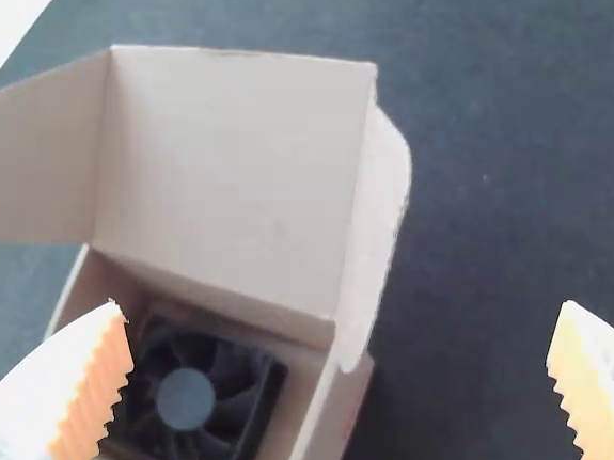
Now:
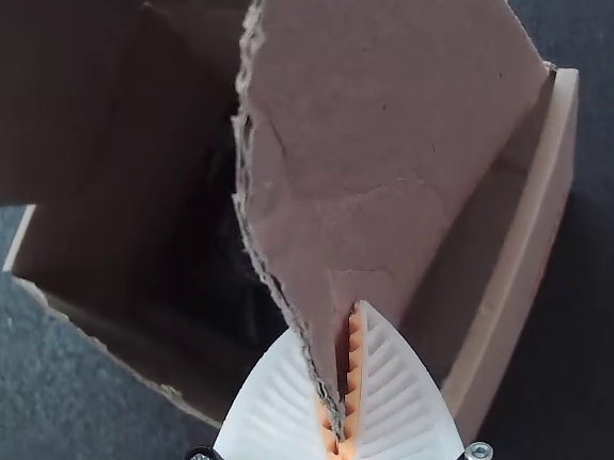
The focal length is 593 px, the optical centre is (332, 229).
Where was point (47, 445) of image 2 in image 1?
out of view
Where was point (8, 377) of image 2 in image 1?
out of view
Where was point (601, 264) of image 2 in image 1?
[393, 426]
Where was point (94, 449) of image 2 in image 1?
out of view
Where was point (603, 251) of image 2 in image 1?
[395, 418]
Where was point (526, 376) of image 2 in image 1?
out of view
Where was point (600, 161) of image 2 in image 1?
[397, 357]
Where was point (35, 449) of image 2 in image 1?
out of view
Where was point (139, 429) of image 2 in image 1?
out of view
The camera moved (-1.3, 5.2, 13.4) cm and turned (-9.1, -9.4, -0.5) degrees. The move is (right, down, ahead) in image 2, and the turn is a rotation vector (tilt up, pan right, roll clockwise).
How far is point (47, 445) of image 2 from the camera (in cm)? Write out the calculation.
In image 1: out of view, so can't triangulate
Estimated depth ~ 27.0 cm
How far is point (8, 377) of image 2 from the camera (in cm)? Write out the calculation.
In image 1: out of view, so can't triangulate
Estimated depth ~ 29.7 cm
